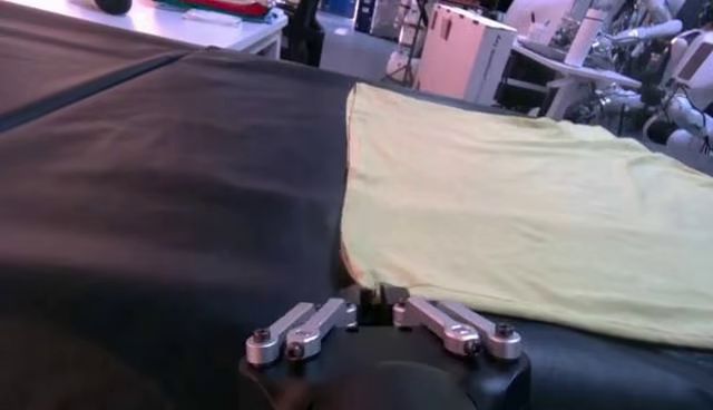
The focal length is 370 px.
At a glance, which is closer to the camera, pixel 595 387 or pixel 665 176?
pixel 595 387

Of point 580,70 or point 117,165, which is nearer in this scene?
point 117,165

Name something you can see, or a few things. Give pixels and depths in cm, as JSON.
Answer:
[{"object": "T-shirt", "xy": [501, 211], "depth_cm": 37.2}]

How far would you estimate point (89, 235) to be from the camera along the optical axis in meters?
0.234

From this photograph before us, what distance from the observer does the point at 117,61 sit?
515mm

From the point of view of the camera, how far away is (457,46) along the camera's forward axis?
4.545 feet

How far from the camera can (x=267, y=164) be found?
360mm

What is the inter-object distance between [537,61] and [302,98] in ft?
4.249

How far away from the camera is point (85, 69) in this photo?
1.537 ft

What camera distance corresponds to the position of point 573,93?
1.504 meters

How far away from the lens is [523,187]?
1.401 ft

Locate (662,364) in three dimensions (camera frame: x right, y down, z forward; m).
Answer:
(0.203, 0.105, 0.241)

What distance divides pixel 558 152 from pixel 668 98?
4.724 ft

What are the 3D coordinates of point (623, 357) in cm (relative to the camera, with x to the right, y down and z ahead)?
(17.6, 10.0, 24.0)

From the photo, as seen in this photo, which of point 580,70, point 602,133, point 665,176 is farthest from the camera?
point 580,70

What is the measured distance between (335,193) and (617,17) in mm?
3155

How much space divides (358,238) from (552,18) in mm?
2534

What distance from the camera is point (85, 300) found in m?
0.196
